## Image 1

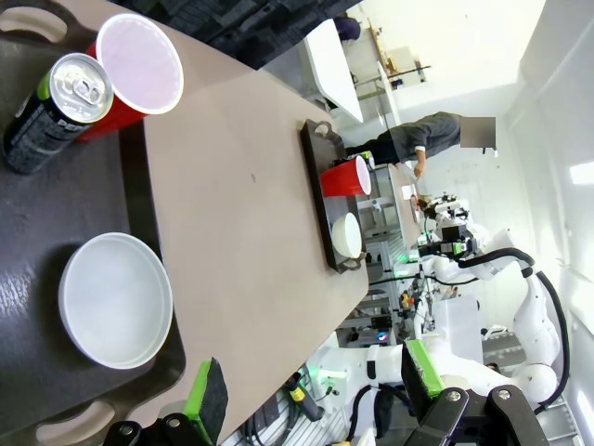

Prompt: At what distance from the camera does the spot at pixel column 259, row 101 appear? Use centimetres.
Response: 66.5 centimetres or so.

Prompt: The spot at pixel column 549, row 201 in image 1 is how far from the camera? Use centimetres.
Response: It's 307.1 centimetres away.

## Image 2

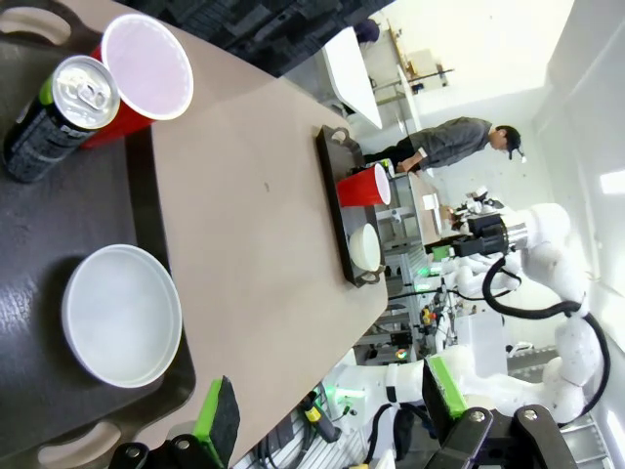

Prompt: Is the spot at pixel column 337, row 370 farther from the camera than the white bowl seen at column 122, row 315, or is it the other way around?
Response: Probably the spot at pixel column 337, row 370.

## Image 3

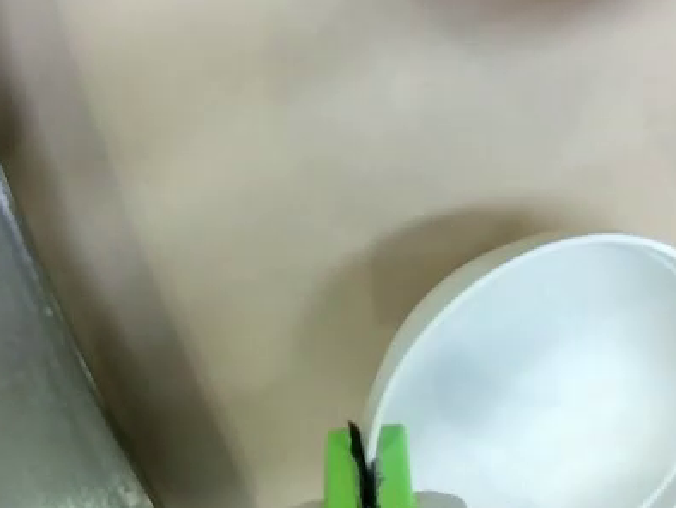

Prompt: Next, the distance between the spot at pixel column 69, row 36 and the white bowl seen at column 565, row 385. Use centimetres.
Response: Best guess: 16.2 centimetres.

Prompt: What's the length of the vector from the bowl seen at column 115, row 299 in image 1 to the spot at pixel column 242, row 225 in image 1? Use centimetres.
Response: I'd say 27.5 centimetres.

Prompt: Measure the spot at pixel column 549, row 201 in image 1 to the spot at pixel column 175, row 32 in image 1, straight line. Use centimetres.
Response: It's about 412.7 centimetres.

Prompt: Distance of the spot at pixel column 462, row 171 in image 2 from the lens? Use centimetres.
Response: Close to 391.4 centimetres.

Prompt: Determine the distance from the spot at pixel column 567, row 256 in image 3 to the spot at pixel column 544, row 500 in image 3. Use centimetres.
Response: My estimate is 7.5 centimetres.

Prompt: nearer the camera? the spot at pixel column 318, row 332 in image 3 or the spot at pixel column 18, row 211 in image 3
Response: I'd say the spot at pixel column 18, row 211 in image 3.

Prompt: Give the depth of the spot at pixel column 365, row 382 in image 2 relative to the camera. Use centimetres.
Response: I'd say 97.7 centimetres.

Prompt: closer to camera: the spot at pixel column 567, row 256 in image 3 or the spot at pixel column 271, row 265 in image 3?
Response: The spot at pixel column 567, row 256 in image 3, it seems.

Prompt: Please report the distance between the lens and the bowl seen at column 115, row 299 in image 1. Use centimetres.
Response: It's roughly 29.5 centimetres from the lens.

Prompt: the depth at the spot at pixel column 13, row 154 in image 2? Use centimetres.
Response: 20.2 centimetres or so.

